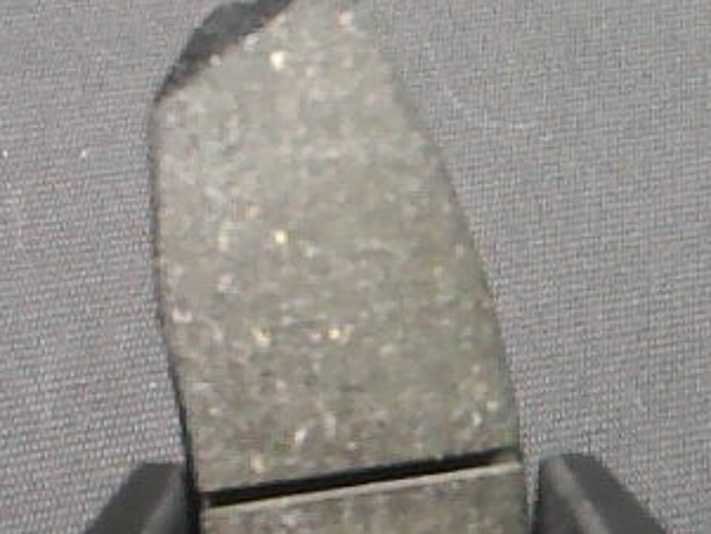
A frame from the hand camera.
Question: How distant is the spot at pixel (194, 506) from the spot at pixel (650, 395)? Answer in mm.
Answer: 197

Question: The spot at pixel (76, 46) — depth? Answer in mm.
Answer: 338

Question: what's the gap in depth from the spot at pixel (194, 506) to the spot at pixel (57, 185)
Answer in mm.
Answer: 203

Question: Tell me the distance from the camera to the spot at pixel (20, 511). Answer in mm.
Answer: 268

